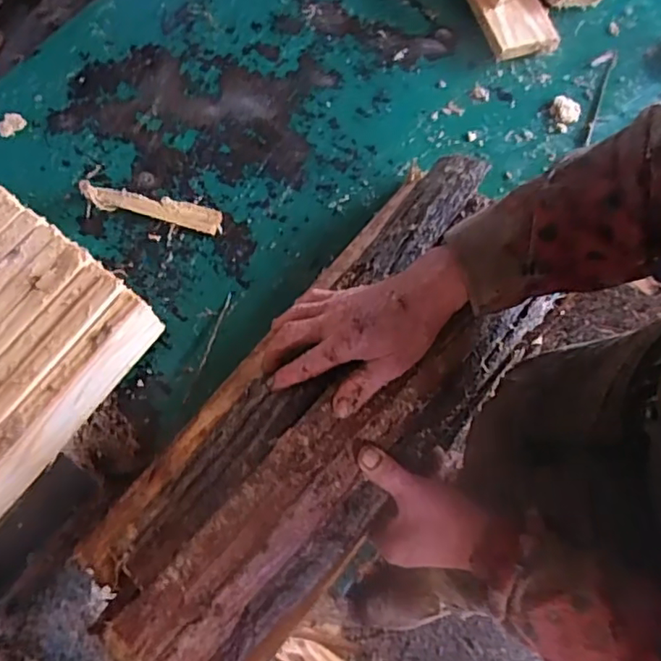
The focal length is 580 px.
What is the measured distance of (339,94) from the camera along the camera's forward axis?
0.687 meters

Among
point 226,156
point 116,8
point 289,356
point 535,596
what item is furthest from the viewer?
point 116,8

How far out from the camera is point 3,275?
1.644 feet

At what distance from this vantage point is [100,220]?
24.54 inches

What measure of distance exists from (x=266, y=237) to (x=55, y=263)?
0.213 metres

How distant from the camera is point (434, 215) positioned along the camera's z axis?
566 millimetres

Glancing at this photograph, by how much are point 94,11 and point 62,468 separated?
1.862ft

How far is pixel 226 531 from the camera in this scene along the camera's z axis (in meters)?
0.435

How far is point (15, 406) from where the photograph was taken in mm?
454

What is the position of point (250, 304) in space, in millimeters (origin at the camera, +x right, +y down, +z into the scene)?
(-83, -27, 596)

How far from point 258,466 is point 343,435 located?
0.236 feet

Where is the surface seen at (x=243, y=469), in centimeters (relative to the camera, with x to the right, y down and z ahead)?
(-7.0, 11.1, 45.8)

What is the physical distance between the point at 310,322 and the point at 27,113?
45.8 cm

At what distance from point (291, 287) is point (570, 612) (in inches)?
14.74

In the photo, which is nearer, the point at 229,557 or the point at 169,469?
the point at 229,557

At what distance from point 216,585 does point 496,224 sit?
344mm

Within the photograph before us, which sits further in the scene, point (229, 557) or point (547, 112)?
point (547, 112)

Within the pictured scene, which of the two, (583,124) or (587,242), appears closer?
(587,242)

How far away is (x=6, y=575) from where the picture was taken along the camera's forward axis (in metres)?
0.491

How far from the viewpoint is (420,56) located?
705 millimetres

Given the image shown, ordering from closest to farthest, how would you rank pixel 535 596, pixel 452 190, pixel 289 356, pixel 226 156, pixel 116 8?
1. pixel 535 596
2. pixel 289 356
3. pixel 452 190
4. pixel 226 156
5. pixel 116 8

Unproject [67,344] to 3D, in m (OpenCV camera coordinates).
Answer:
(-0.219, 0.012, 0.475)

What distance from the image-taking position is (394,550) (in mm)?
476
